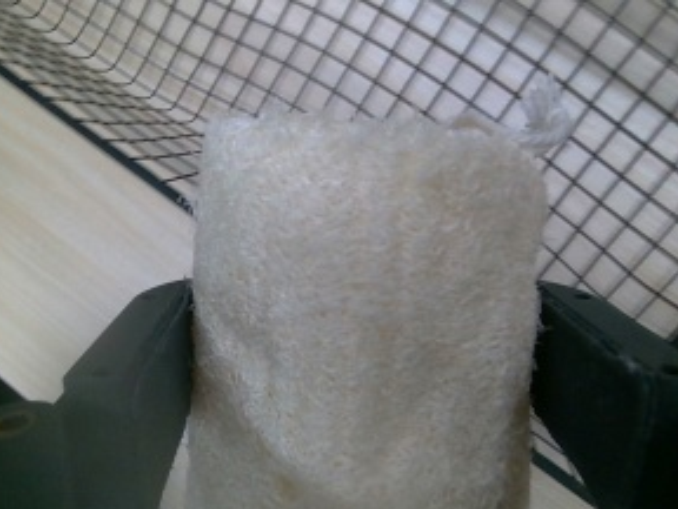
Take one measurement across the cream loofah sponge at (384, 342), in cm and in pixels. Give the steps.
Physical size ≈ 5.6 cm
Endpoints: (195, 335), (529, 349)
Size in pixels = √((529 - 195)² + (349 - 335)²) = 334 px
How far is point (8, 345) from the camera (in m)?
0.314
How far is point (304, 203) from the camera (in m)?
0.074
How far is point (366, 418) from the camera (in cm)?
7.8
